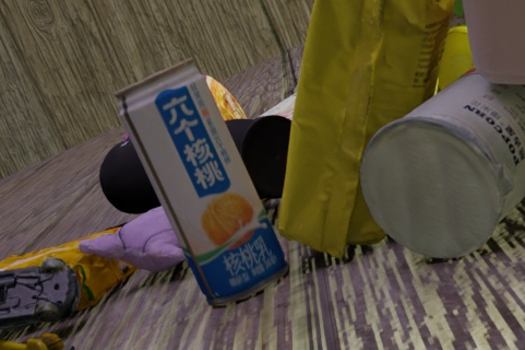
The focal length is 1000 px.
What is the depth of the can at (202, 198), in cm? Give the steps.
Edges: (149, 76), (252, 295)
True size across the view ≈ 13.8 cm
Size in the image = √((252 - 149)² + (295 - 76)²) = 242 px
Depth = focal length · true size / size in the image = 1000 · 13.8 / 242 = 57.0 cm
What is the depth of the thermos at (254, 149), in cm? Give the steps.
Edges: (99, 175), (287, 156)
True size across the view ≈ 15.3 cm
Size in the image = √((287 - 99)² + (175 - 156)²) = 189 px
Depth = focal length · true size / size in the image = 1000 · 15.3 / 189 = 81.0 cm
